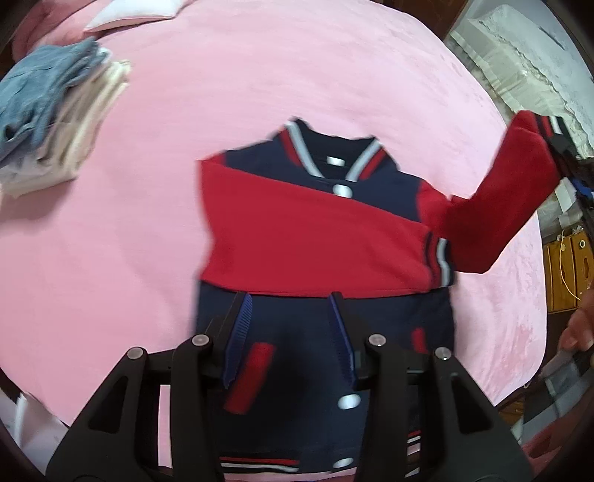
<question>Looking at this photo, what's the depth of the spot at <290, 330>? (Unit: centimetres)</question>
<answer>approx. 21.4 cm</answer>
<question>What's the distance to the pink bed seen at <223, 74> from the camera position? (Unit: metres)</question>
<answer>approx. 0.330 m</answer>
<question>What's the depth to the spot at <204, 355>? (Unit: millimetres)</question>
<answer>approx. 65 mm</answer>
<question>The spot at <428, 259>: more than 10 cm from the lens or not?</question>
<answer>yes</answer>
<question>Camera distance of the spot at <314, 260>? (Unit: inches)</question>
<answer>approx. 9.5 in</answer>
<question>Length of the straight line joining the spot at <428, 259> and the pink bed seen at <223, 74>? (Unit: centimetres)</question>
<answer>approx. 45.5 cm</answer>
